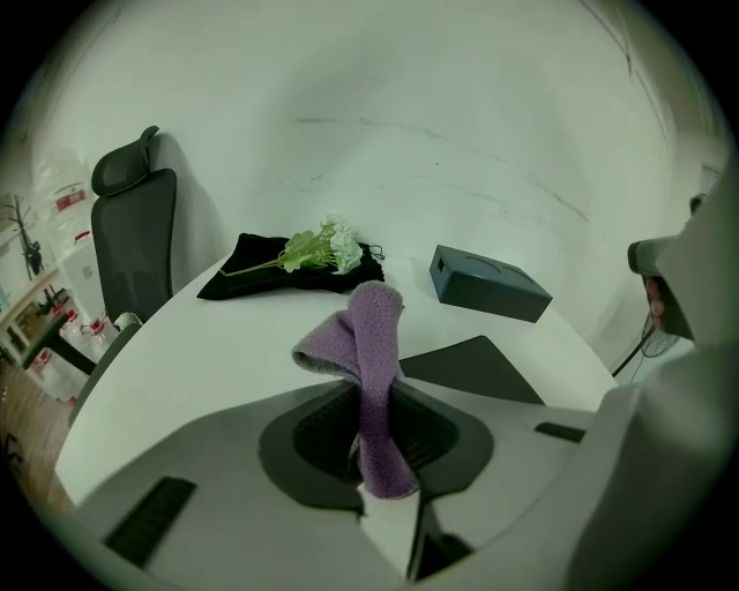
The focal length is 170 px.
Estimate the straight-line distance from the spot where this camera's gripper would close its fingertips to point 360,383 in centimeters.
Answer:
2.0

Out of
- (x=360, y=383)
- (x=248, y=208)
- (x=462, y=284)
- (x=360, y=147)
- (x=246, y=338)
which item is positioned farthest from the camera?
(x=248, y=208)

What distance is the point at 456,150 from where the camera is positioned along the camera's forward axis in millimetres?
320

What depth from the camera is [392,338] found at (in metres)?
0.10

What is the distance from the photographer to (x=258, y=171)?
1.085 feet

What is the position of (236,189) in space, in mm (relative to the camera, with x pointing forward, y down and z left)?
(346, -273, 348)

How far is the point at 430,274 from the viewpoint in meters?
0.42

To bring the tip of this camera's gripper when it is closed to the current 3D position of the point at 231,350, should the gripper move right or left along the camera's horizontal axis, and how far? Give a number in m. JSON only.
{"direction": "left", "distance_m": 0.175}

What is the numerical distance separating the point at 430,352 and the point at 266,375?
18.7 cm

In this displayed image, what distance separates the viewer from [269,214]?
15.42 inches

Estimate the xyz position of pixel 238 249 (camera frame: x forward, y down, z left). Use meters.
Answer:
(0.358, -0.110, 0.320)

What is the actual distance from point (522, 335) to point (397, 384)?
331mm

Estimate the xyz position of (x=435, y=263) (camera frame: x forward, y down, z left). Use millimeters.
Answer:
(387, -73, -151)

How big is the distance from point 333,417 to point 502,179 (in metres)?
0.59

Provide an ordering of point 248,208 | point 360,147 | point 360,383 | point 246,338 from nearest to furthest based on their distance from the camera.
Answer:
point 360,383
point 246,338
point 360,147
point 248,208

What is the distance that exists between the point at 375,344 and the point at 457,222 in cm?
45.5

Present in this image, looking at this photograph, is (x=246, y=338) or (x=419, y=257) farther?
(x=419, y=257)

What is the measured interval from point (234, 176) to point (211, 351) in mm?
434

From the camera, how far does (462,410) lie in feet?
0.19

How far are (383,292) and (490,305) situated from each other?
296 mm

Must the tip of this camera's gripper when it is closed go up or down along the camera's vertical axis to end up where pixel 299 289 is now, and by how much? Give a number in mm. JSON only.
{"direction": "up", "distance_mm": 64}

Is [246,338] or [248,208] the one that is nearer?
[246,338]

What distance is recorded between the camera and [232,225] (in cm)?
39.6

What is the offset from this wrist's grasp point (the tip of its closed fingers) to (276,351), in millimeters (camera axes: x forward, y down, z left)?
(77, 14, 119)

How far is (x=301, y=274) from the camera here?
0.29 metres

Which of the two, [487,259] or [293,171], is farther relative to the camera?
[487,259]

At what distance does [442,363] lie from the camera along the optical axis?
0.617ft
